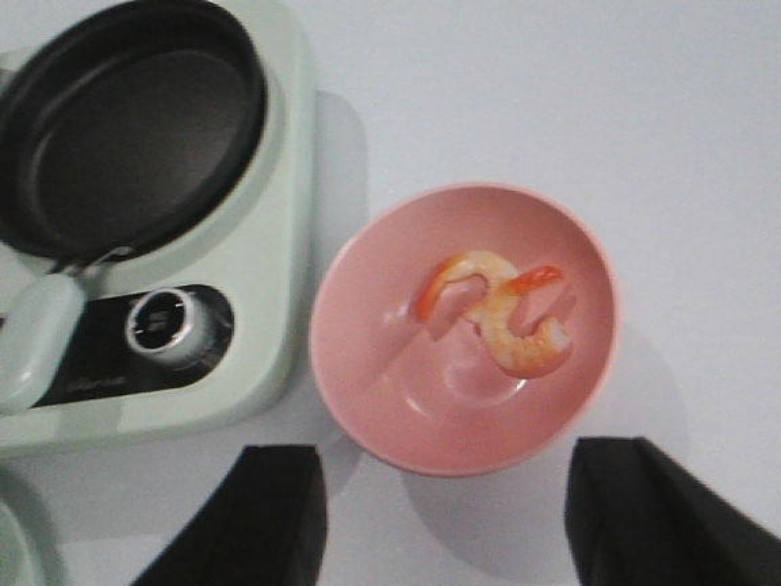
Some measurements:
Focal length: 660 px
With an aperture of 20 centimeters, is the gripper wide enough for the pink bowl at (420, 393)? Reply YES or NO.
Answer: YES.
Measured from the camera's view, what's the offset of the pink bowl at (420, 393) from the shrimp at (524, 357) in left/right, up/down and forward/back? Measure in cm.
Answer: Left by 5.0 centimeters, down by 1.8 centimeters and forward by 1.2 centimeters.
